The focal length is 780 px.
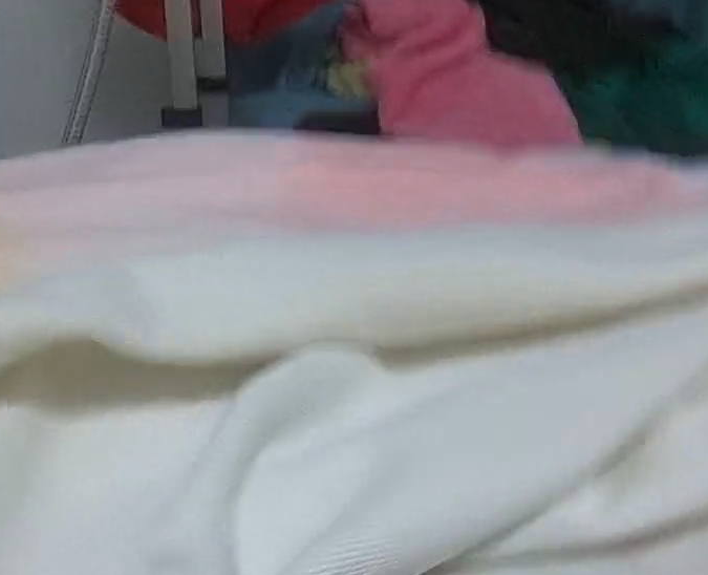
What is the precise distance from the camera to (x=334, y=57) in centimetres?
126.4

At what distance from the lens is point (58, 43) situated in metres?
1.423

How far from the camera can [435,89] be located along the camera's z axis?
1.163 meters

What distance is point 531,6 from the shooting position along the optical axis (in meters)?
1.261

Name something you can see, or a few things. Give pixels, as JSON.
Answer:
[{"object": "white garment", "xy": [0, 547]}]

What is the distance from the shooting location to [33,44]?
55.74 inches

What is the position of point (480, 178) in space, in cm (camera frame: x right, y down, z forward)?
(6.4, -5.5, 39.2)

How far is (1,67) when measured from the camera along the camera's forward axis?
1423mm

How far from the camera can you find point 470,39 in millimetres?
1241

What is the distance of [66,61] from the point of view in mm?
1443
